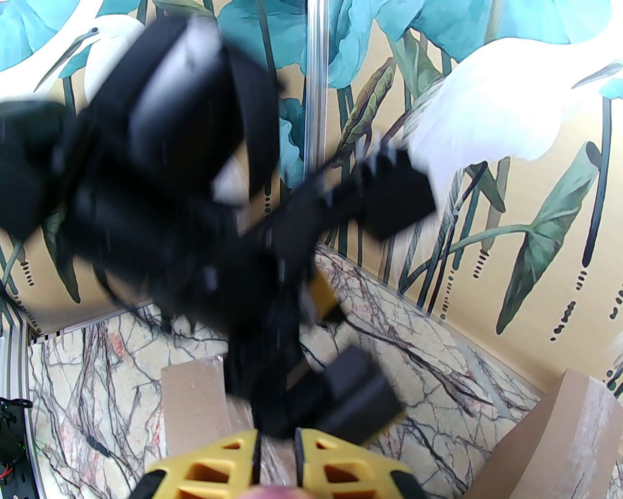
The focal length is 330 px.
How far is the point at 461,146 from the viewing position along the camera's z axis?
0.445 metres

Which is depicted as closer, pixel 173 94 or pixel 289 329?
pixel 173 94

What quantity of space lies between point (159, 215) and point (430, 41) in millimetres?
533

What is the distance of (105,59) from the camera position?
41.6 centimetres

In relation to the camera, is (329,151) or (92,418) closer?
(92,418)

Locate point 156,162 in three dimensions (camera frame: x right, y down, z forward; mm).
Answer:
(-48, -35, 116)

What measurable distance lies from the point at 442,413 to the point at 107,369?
20.40 inches

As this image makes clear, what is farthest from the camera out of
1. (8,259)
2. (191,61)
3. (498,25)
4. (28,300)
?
(28,300)

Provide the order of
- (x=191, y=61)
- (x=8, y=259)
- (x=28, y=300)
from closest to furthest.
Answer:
(x=191, y=61) → (x=8, y=259) → (x=28, y=300)

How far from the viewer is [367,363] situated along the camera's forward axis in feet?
0.425

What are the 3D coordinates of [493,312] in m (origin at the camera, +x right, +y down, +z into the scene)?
(0.369, 0.104, 0.467)

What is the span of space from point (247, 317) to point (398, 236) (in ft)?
0.284

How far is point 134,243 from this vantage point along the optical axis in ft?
0.415

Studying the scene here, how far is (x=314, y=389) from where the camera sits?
0.445 ft

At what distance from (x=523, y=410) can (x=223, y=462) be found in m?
0.526

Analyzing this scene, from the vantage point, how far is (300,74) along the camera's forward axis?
63.8 cm

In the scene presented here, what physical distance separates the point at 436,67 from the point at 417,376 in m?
0.501

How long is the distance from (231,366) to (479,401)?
0.436 m

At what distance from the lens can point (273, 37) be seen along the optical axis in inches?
22.21

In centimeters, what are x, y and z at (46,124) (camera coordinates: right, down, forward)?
(-10.3, -5.7, 10.6)

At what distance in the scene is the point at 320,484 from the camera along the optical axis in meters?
0.061

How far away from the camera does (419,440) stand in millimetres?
348
